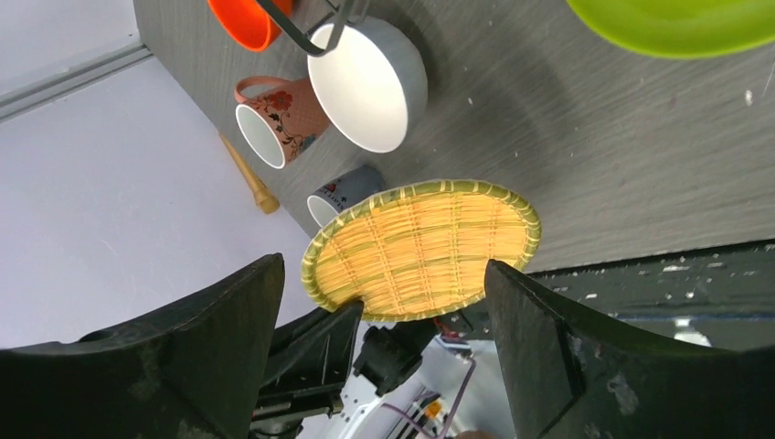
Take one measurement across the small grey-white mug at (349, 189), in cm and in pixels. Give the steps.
Physical size ≈ 10.3 cm
Edge pixels: (311, 213), (379, 172)
Size in the image = √((379 − 311)² + (213 − 172)²) = 79 px
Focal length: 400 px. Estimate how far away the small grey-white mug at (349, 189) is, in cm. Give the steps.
Distance from the camera = focal length × physical size / size in the image = 400 × 10.3 / 79 = 52.2 cm
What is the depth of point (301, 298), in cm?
90.6
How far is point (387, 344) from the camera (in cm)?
60.9
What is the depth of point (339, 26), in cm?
24.7
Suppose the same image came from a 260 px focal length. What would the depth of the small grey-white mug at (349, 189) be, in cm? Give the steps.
Distance from the camera = focal length × physical size / size in the image = 260 × 10.3 / 79 = 33.9 cm
